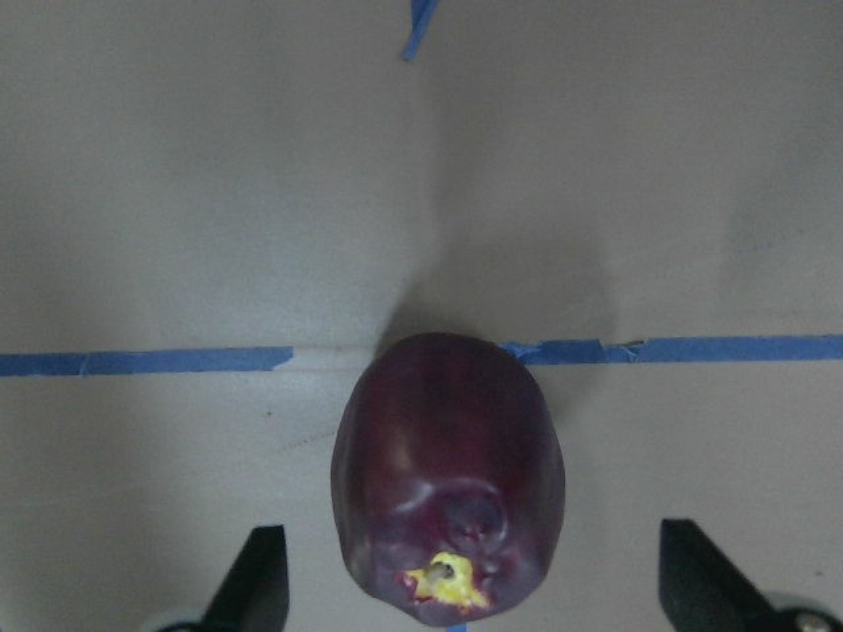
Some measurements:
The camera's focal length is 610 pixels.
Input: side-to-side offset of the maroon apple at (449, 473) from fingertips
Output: 0.5 cm left or so.
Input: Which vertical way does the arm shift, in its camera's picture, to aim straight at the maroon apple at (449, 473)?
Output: In the picture, up.
